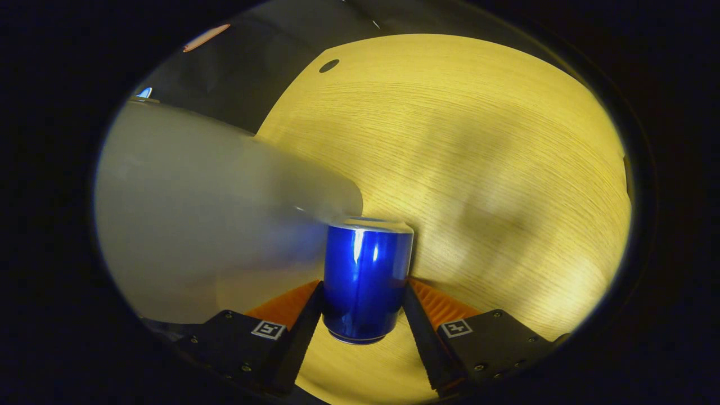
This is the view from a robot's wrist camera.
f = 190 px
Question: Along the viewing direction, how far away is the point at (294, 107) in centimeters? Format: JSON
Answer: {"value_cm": 29}

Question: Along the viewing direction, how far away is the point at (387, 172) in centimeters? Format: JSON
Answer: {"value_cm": 18}

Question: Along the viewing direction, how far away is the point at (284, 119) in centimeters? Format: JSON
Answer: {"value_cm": 30}

